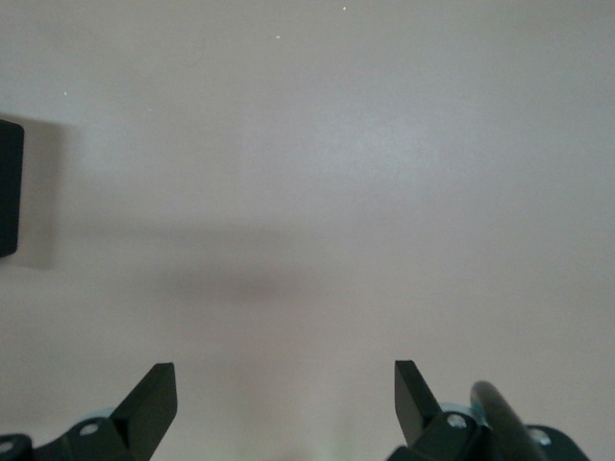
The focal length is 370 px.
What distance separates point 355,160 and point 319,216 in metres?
0.110

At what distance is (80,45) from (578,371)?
3.356 ft

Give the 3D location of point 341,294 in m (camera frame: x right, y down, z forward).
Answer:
(0.055, 0.109, 0.650)

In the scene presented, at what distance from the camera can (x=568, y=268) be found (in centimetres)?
63.9

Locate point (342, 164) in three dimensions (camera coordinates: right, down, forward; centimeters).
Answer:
(5.4, -11.2, 62.0)

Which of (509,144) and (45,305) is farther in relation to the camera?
(45,305)

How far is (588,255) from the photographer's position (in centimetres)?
63.5

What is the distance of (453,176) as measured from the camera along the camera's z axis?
0.620 metres

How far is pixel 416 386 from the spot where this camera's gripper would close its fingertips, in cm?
6.0

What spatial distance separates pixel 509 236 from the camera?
633mm

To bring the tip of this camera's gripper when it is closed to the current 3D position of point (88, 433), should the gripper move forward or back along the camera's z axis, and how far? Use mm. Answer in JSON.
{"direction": "back", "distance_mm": 60}

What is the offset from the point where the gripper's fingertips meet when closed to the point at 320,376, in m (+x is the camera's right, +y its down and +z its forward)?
(0.030, 0.201, 0.508)

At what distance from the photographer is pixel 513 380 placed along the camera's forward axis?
669 millimetres

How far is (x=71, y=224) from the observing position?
25.14 inches

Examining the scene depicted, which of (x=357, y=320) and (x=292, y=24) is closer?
(x=292, y=24)

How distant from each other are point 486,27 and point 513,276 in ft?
1.356

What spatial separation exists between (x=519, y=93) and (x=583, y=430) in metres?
0.620

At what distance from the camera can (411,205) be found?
2.060 ft

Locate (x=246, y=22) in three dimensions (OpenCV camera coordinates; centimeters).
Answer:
(-10.1, -33.5, 59.0)

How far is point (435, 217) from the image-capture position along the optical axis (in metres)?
0.630

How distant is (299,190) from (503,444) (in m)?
0.545

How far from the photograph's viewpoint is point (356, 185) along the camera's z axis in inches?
24.59

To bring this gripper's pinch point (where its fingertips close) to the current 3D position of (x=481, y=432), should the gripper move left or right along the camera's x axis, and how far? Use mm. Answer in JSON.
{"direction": "right", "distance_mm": 57}

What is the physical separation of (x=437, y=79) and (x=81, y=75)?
0.583m

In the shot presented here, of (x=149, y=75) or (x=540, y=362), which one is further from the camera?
(x=540, y=362)
